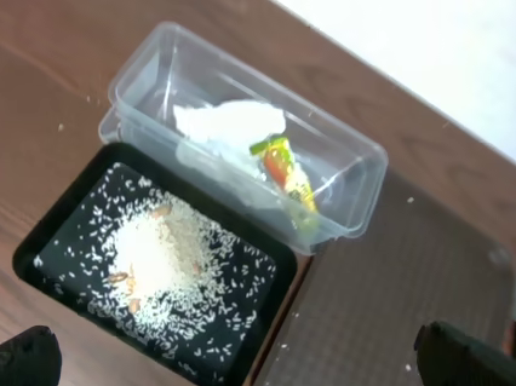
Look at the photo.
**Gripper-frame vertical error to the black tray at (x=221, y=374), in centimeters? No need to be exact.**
Down by 29 cm.

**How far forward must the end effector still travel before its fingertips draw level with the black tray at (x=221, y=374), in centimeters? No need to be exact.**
About 24 cm.

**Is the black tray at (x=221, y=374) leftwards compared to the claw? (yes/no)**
Yes.

